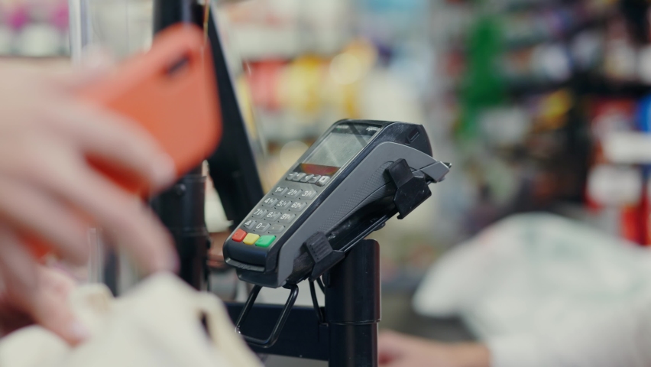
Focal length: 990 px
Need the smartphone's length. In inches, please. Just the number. 6
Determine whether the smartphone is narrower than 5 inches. yep
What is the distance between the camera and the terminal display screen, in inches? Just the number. 28
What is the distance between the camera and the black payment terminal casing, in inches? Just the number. 26
